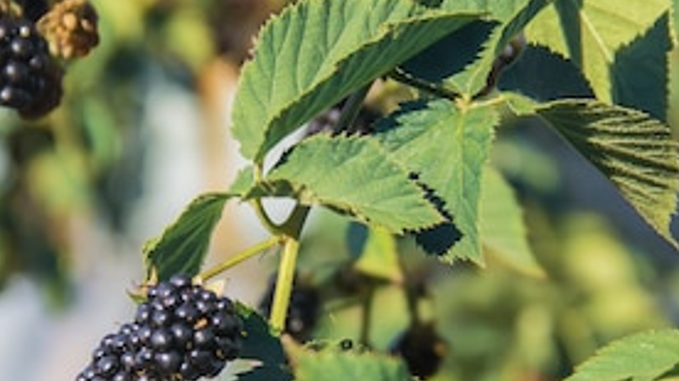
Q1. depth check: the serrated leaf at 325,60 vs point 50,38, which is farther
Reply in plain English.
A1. point 50,38

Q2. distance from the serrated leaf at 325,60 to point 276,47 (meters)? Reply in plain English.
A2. It comes to 0.010 m.

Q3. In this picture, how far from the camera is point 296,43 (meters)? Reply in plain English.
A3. Point 296,43 sits about 0.512 m away.

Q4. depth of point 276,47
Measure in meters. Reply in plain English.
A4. Close to 0.513 m.

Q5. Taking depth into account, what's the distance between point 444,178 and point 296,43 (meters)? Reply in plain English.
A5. Around 0.032 m.

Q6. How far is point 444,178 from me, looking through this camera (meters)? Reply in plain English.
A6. Approximately 0.509 m.

